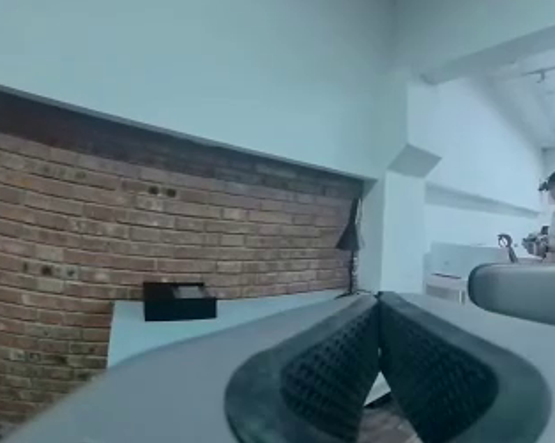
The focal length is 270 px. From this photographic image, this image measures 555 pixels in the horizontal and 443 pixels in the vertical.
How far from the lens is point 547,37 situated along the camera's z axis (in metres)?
0.64

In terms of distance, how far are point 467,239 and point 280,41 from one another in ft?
8.34

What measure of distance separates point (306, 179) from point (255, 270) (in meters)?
0.54

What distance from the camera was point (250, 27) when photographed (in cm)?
108.7

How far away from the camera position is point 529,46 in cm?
75.0

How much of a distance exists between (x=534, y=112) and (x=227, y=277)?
15.324 feet

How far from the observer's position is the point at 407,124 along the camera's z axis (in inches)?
51.39

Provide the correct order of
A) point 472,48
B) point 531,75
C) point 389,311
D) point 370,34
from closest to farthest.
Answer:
point 389,311 → point 472,48 → point 370,34 → point 531,75

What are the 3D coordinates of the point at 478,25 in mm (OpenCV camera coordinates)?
(1031, -1068, 912)

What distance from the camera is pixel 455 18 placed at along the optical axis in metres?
1.03

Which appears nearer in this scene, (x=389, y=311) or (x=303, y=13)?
(x=389, y=311)

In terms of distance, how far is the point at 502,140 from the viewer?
8.248 feet

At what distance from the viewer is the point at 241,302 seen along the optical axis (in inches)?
49.82

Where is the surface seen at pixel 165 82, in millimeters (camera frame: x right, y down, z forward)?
(-464, -507, 978)

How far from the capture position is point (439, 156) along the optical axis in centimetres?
145.0

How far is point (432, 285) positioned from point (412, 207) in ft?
2.34

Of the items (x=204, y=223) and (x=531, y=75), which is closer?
(x=204, y=223)

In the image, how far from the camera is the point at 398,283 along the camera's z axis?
5.025 ft

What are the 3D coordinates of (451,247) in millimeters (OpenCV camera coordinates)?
(1238, 248, 1696)

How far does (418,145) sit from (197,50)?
49.03 inches

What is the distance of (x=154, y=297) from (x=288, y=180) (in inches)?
31.61

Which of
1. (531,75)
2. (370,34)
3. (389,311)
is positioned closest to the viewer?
(389,311)

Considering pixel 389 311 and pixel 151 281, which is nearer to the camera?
pixel 389 311
